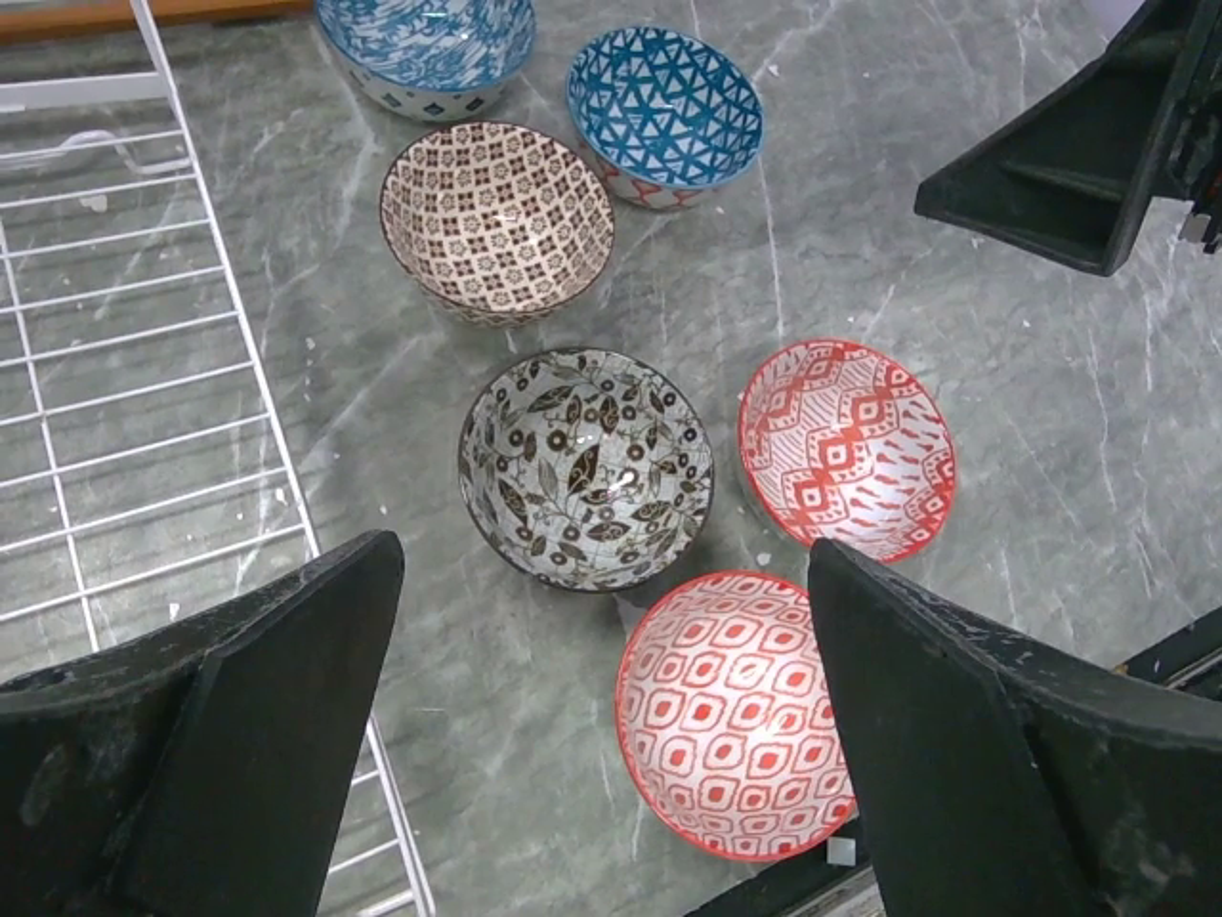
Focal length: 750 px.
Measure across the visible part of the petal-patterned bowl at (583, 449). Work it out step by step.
Physical size ≈ 11.5 cm
Edges: (495, 379), (675, 558)
Apparent size = sqrt((675 - 495)^2 + (558 - 379)^2) = 254 px
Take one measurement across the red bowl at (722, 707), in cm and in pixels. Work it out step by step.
Physical size ≈ 11.3 cm
Edges: (693, 582), (757, 859)
Apparent size = sqrt((757 - 693)^2 + (859 - 582)^2) = 284 px
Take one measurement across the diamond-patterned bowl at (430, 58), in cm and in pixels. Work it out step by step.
Physical size ≈ 9.8 cm
Edges: (340, 61), (526, 61)
Apparent size = 526 - 340 = 186 px
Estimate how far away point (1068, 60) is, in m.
0.61
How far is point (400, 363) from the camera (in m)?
0.39
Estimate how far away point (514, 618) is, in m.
0.36
